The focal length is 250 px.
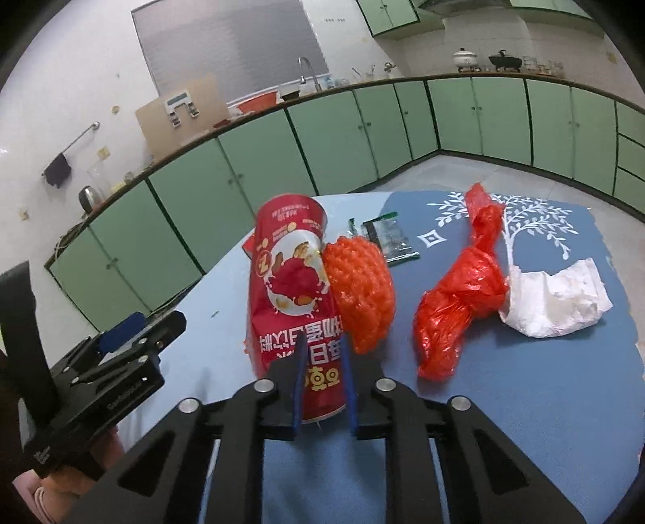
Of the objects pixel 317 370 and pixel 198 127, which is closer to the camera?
pixel 317 370

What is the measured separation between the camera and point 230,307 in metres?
0.28

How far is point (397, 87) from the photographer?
4.846ft

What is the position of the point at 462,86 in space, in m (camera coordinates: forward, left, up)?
(1.305, -1.112, 1.498)

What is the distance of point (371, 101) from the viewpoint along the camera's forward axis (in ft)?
4.62

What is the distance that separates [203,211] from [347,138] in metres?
1.02

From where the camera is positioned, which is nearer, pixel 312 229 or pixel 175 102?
pixel 312 229

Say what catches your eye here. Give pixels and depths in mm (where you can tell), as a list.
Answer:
- small green wrapper [393,238]: 262 mm
- orange foam fruit net [361,294]
- crumpled white tissue [552,302]
- knotted red plastic bag [464,298]: 147 mm
- tall red can [292,298]: 128 mm

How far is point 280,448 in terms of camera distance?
0.451ft

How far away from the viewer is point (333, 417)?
0.484ft

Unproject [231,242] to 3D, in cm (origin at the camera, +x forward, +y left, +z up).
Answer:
(142.0, 55.1, 19.6)

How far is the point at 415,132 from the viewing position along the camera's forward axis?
173.7 centimetres

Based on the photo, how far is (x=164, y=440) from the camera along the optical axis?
4.9cm

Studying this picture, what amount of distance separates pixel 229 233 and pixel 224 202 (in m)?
0.19

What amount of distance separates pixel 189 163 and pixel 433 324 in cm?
138.7

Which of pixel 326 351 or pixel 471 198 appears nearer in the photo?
pixel 326 351

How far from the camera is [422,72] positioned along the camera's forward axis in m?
1.86

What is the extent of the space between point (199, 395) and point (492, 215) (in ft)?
0.96
